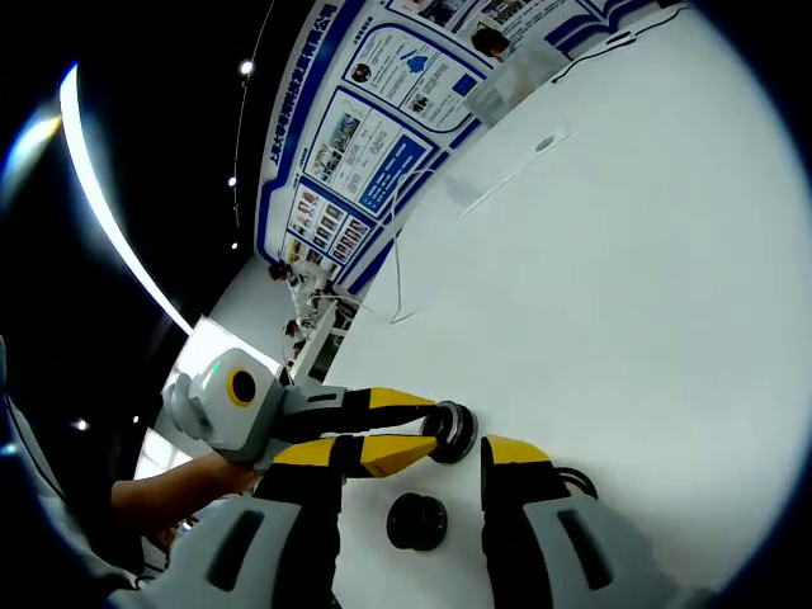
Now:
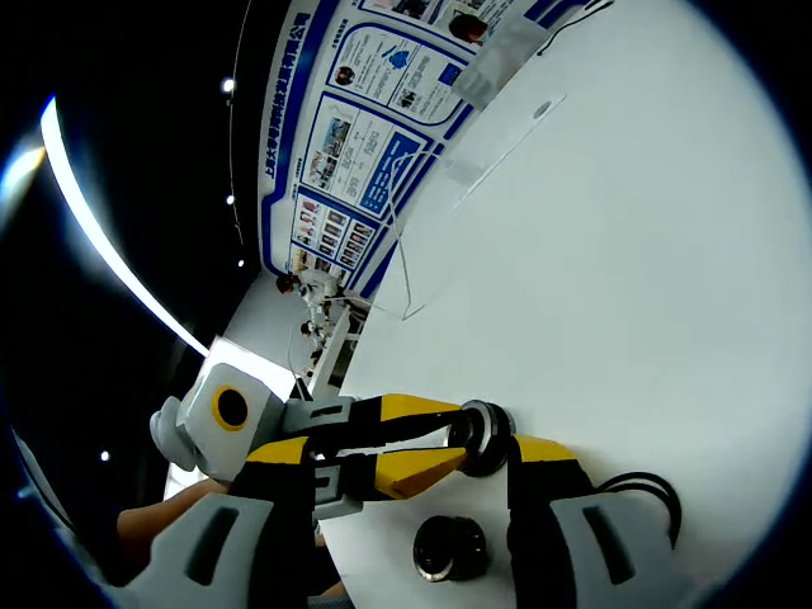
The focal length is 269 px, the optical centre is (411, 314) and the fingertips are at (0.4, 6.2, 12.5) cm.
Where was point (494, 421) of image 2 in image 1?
[460, 419]
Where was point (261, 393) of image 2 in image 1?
[267, 377]
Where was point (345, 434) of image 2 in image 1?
[337, 417]
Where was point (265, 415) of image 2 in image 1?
[269, 396]
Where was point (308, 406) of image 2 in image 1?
[305, 392]
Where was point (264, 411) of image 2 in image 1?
[268, 393]
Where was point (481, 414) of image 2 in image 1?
[451, 412]
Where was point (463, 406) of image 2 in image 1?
[437, 404]
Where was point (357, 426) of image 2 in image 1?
[348, 411]
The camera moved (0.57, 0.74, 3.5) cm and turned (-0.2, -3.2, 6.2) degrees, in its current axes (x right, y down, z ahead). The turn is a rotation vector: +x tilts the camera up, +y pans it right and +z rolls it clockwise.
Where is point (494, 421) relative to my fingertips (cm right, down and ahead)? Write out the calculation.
Same point in image 1: (460, 419)
Lens distortion: too large to triangulate
Estimated depth ~ 12.4 cm
Right of the camera ~ 4.2 cm
Down from the camera ~ 5.4 cm
Offset = (right, down, depth) - fingertips = (4.2, 5.4, 12.4) - (0.4, 6.2, 12.5) = (3.8, -0.8, -0.1) cm
Would the fingertips close on that exact spot? maybe
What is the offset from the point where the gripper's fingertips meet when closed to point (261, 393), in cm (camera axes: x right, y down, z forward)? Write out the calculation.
Same point in image 1: (267, 377)
Lens distortion: too large to triangulate
Estimated depth ~ 14.9 cm
Right of the camera ~ -9.6 cm
Down from the camera ~ 5.1 cm
Offset = (right, down, depth) - fingertips = (-9.6, 5.1, 14.9) - (0.4, 6.2, 12.5) = (-10.0, -1.1, 2.4) cm
Would the fingertips close on that exact spot? no
